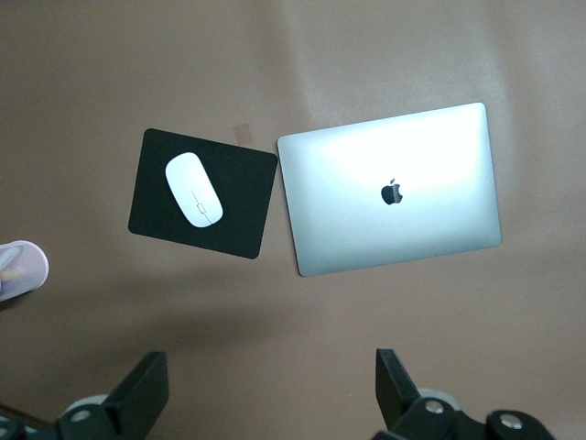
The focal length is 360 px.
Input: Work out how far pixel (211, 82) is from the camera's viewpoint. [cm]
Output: About 52.3 centimeters.
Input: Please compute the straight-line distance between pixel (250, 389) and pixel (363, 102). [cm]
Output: About 47.6 centimeters.
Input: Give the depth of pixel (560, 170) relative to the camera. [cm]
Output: About 51.4 centimeters.
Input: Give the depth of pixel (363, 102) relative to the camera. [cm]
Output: About 51.6 centimeters.
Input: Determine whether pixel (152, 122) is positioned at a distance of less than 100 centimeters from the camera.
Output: Yes.
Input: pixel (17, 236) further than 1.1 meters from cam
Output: No.
